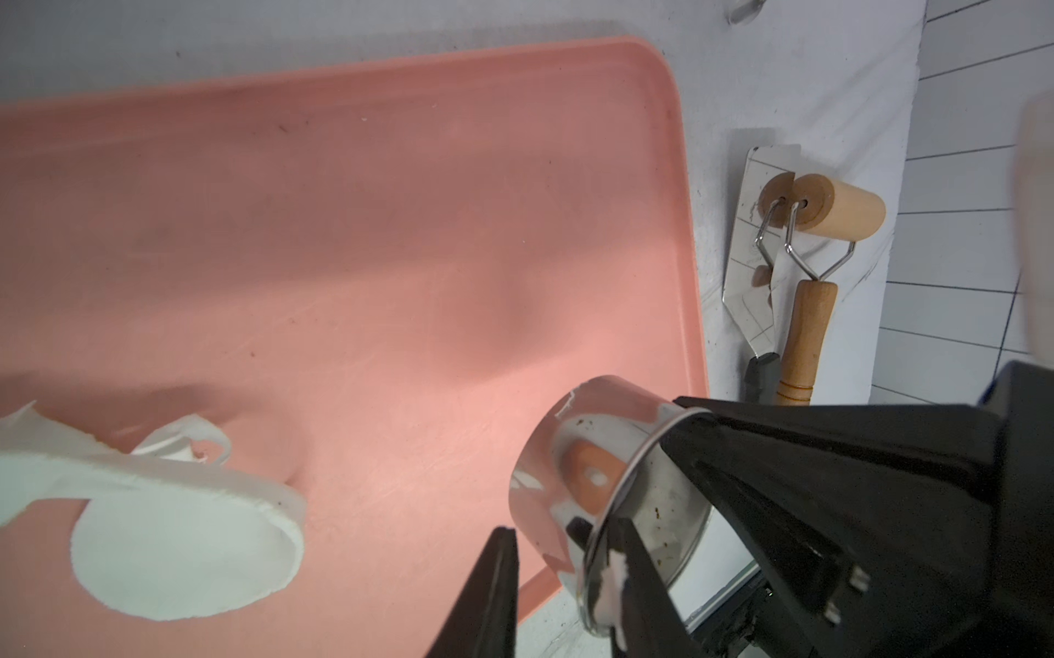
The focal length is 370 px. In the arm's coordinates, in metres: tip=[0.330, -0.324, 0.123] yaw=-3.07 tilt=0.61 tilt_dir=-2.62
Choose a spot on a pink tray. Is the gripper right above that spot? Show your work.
Pink tray: at (346, 259)
Spot straight below the gripper: (428, 400)
Error right in the image ≈ -0.028 m
Error up in the image ≈ 0.064 m
Image right, in the arm's axes = (cos(yaw), sin(yaw)) = (cos(-3.07), sin(-3.07)) = (-0.997, -0.072)
Image up, in the arm's axes = (-sin(yaw), cos(yaw)) = (0.072, -0.997)
Move = error right × image right + error up × image up = -0.028 × (-0.997, -0.072) + 0.064 × (0.072, -0.997) = (0.033, -0.062) m
New position = tip + move = (0.330, -0.324) + (0.033, -0.062) = (0.363, -0.386) m
Distance to move = √(0.033² + (-0.062)²) = 0.070 m
Lined up (within 0.02 m)? 0.070 ≥ 0.02, so no
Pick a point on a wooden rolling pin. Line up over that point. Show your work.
Wooden rolling pin: at (840, 211)
Spot straight below the gripper: (428, 400)
Error right in the image ≈ 0.281 m
Error up in the image ≈ 0.088 m
Image right, in the arm's axes = (cos(yaw), sin(yaw)) = (cos(-3.07), sin(-3.07)) = (-0.997, -0.072)
Image up, in the arm's axes = (-sin(yaw), cos(yaw)) = (0.072, -0.997)
Move = error right × image right + error up × image up = 0.281 × (-0.997, -0.072) + 0.088 × (0.072, -0.997) = (-0.274, -0.108) m
New position = tip + move = (0.330, -0.324) + (-0.274, -0.108) = (0.056, -0.432) m
Distance to move = √((-0.274)² + (-0.108)²) = 0.295 m
Lined up before moving (within 0.02 m)? 0.295 ≥ 0.02, so no
